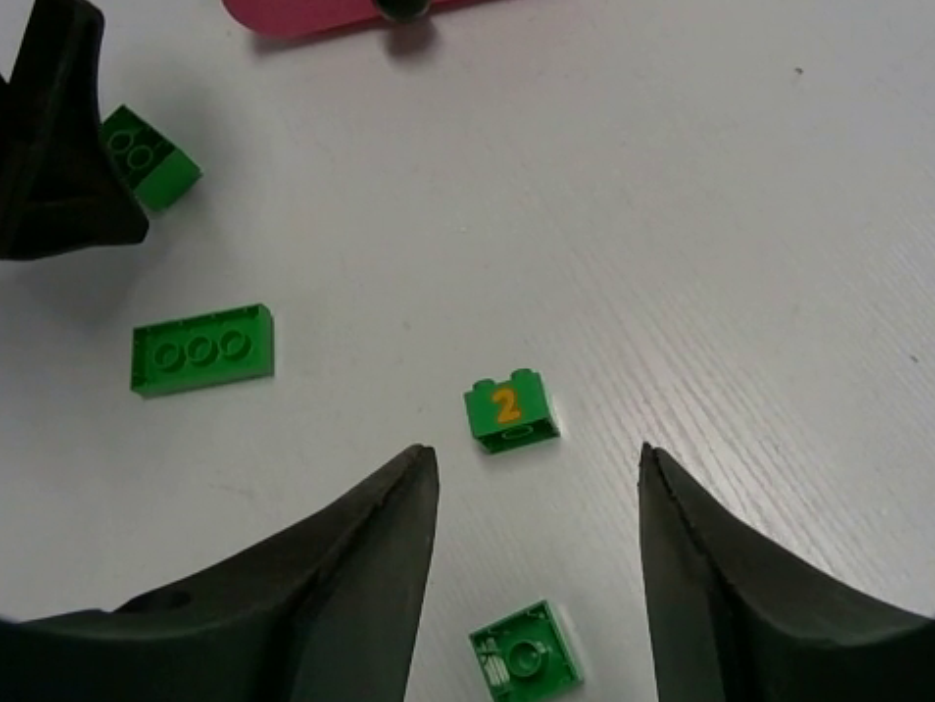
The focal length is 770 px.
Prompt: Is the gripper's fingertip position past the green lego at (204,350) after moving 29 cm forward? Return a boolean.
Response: True

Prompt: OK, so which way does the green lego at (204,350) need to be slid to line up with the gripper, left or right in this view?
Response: right

